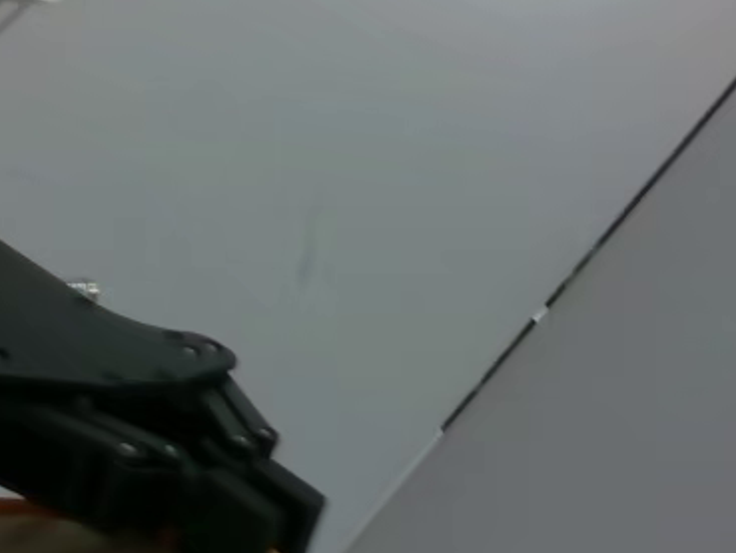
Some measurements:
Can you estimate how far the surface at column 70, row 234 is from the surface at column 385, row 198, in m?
Estimated: 0.223 m.
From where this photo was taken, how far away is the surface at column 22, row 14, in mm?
It's 691 mm away.
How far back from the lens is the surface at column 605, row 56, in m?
It's 0.913 m away.
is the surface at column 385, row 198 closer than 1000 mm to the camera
Yep
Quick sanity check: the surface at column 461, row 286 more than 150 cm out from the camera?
Nope
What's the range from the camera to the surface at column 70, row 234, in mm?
718 mm.
